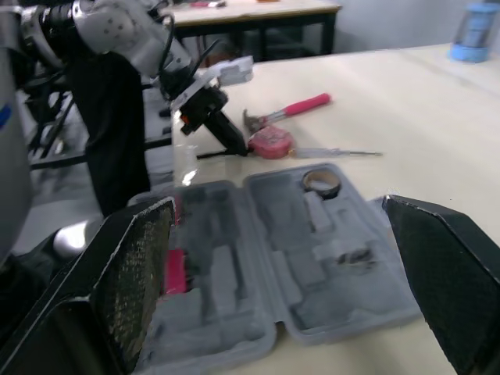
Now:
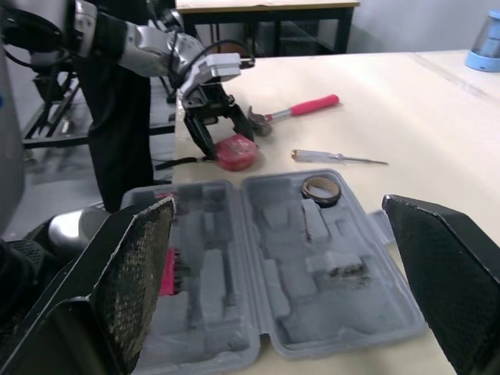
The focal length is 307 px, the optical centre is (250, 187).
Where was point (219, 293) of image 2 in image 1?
[231, 287]
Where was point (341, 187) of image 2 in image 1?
[341, 179]
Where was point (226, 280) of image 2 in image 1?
[236, 274]
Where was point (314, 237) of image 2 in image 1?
[319, 227]
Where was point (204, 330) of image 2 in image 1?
[219, 324]
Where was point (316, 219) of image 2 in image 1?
[319, 210]
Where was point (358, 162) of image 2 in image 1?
[354, 154]
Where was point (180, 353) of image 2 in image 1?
[198, 347]
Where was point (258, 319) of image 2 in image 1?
[272, 308]
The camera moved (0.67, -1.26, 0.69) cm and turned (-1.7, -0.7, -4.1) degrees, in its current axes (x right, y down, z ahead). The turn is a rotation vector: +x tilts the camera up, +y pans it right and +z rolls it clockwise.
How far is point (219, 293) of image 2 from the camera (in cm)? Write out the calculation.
Same point in image 1: (231, 287)
Lens distortion: small
Corrected for the turn = (231, 287) rotated by (1.7, 0.7, 4.1) degrees = (228, 275)
Disparity in y = 275 − 293 = -18 px
Pixels from centre = 275 − 187 = 88 px
Depth = (focal length × move down − pixels from centre × move ahead) / disparity = (307 × (-1.26) − 88 × 0.69) / (-18) = (-386.82 − 60.72) / (-18) = -447.54 / (-18) = 24.9 cm
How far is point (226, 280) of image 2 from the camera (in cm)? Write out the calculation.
Same point in image 1: (236, 274)
Lens distortion: small
Corrected for the turn = (236, 274) rotated by (1.7, 0.7, 4.1) degrees = (234, 263)
Disparity in y = 263 − 280 = -17 px
Pixels from centre = 263 − 187 = 76 px
Depth = (focal length × move down − pixels from centre × move ahead) / disparity = (307 × (-1.26) − 76 × 0.69) / (-17) = (-386.82 − 52.44) / (-17) = -439.26 / (-17) = 25.8 cm
